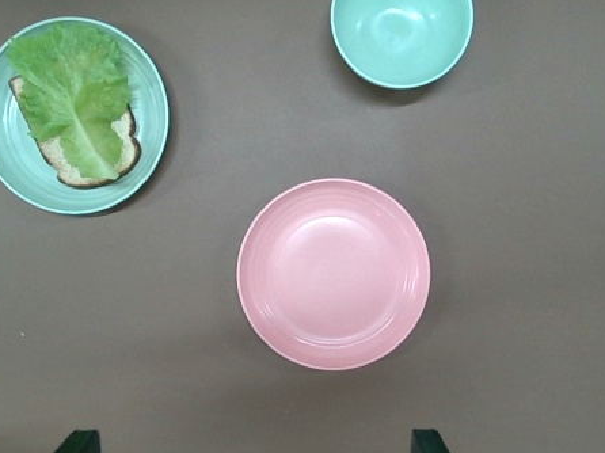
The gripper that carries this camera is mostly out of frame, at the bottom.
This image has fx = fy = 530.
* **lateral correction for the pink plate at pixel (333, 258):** right
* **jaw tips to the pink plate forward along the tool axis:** 40 centimetres
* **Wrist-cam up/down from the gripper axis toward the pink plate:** up
